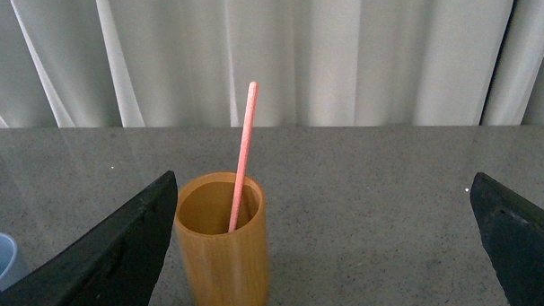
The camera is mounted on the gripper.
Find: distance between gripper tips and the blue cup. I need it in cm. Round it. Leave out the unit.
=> 33
